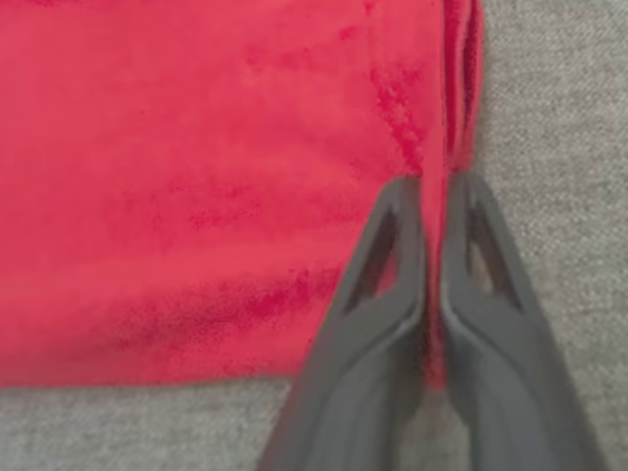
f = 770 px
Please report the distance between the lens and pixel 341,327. approximately 8.2 cm
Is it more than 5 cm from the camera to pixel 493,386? yes
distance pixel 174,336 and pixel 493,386 approximately 5.9 cm
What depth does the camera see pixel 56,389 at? approximately 12.3 cm
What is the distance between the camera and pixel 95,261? approximately 12.9 cm
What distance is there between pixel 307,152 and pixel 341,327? approximately 4.9 cm
